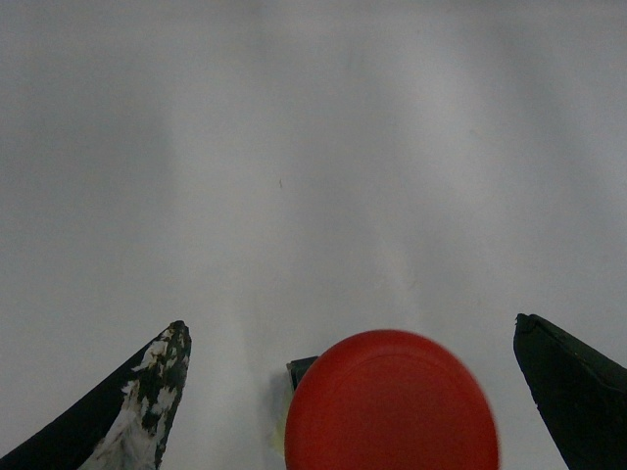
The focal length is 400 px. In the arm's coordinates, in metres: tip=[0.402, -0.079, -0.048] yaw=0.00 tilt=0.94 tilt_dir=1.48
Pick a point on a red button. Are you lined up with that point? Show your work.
Red button: at (392, 407)
Where the gripper would land if it went straight down: (355, 331)
Offset right in the image ≈ 0.002 m
Offset up in the image ≈ -0.018 m
Image right, in the arm's axes = (cos(yaw), sin(yaw)) = (cos(0.00), sin(0.00)) = (1.000, 0.000)
Image up, in the arm's axes = (-sin(yaw), cos(yaw)) = (0.000, 1.000)
Move = offset right × image right + offset up × image up = 0.002 × (1.000, 0.000) + (-0.018) × (0.000, 1.000) = (0.002, -0.018) m
Goal = tip + move = (0.402, -0.079) + (0.002, -0.018) = (0.404, -0.097) m
Length of the move = √(0.002² + (-0.018)²) = 0.018 m
Lined up (within 0.02 m)? 0.018 < 0.02, so yes
